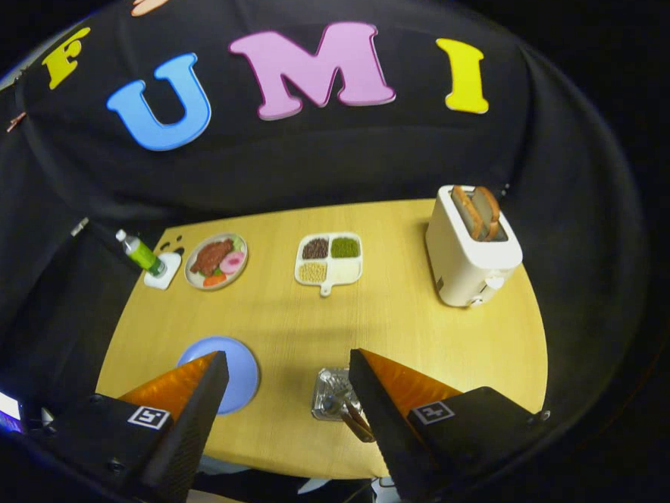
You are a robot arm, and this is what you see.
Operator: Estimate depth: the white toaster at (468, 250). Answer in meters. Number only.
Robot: 0.365
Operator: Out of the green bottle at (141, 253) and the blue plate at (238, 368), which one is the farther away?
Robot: green bottle
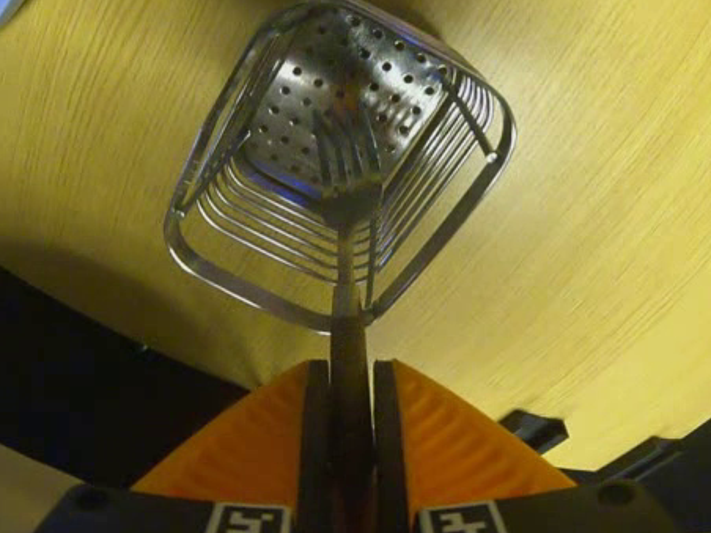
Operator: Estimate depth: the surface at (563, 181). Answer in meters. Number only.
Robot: 0.248
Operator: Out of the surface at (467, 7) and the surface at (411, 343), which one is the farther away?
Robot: surface at (411, 343)
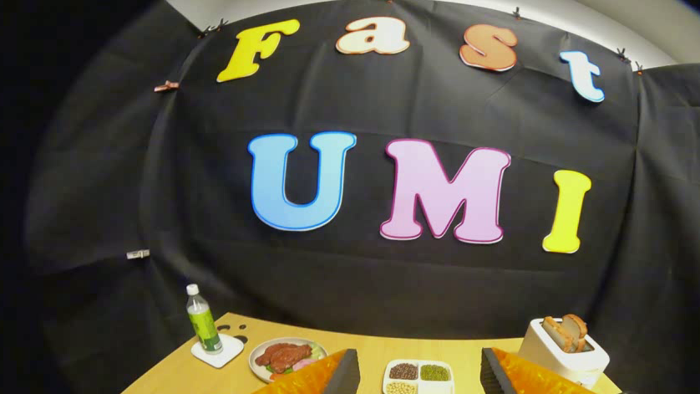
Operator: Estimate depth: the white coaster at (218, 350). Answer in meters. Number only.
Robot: 0.573
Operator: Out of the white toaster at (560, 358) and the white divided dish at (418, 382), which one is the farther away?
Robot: white divided dish
